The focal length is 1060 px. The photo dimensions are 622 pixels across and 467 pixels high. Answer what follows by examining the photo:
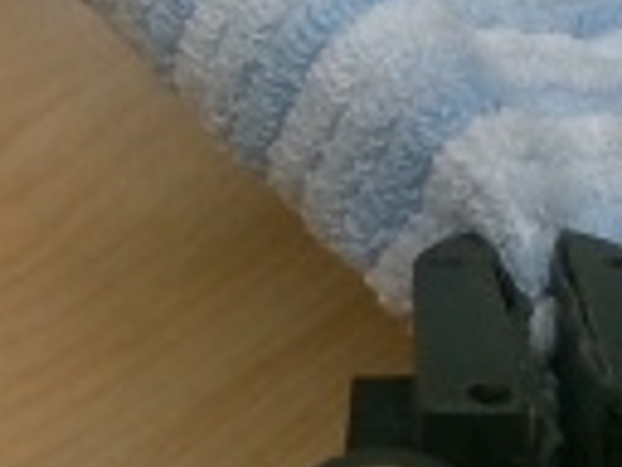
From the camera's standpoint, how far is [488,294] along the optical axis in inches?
3.71

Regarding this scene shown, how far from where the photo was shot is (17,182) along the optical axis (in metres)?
0.22

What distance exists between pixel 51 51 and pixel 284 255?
8.0 cm

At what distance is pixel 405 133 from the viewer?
120 mm

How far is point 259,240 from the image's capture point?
0.21 meters

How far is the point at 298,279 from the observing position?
20.7cm

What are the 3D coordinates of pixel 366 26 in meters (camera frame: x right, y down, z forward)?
(0.007, -0.024, 0.125)

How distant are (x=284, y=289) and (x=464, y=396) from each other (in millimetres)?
129

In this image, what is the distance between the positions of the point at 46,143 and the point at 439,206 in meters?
0.13

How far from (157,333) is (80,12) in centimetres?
9.6

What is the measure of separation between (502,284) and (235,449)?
9.2 cm

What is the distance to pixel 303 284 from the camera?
0.21 metres

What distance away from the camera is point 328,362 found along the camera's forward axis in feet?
0.64

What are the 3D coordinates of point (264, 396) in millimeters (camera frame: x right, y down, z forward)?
(-8, 29, 190)

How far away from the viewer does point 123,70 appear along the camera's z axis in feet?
0.80

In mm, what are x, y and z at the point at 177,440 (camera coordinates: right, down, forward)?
(-23, 36, 184)

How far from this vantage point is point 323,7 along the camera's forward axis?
0.13 metres

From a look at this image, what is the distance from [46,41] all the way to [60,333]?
0.271ft
